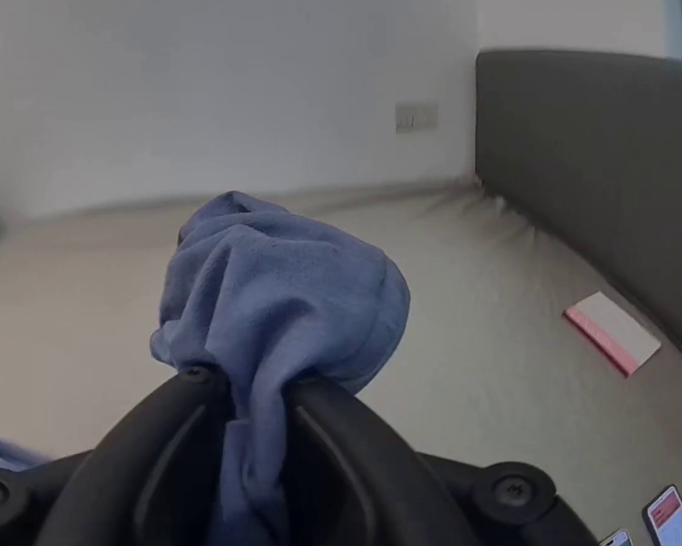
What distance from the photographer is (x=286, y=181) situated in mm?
1286

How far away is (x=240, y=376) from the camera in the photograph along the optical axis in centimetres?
9.7

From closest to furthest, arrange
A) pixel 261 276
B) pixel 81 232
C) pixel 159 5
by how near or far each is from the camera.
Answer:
1. pixel 261 276
2. pixel 159 5
3. pixel 81 232

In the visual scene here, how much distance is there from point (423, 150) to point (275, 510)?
4.557 feet

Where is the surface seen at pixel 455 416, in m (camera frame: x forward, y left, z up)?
(0.503, -0.181, -0.219)

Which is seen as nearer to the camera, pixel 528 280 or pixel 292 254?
pixel 292 254

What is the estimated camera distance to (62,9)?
724 millimetres

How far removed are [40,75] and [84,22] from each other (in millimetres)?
297

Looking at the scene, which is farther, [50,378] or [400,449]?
[50,378]

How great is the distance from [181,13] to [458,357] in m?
1.291

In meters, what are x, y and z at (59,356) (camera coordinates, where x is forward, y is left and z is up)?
(0.540, 0.549, -0.200)

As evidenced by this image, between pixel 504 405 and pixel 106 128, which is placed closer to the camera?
pixel 504 405

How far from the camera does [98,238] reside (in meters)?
0.982

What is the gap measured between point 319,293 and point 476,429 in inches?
19.34

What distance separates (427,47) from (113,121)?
124.0 centimetres

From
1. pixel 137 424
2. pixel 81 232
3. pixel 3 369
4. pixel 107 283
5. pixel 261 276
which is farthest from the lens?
pixel 81 232

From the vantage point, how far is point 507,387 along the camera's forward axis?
21.18 inches

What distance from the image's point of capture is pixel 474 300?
734 mm

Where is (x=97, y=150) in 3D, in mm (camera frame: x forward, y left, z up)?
(1062, 935, 460)

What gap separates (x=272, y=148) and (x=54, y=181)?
96.1 centimetres

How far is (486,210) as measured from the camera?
3.682 feet

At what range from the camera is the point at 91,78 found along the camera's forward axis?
909 millimetres

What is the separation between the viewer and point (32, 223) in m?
1.101
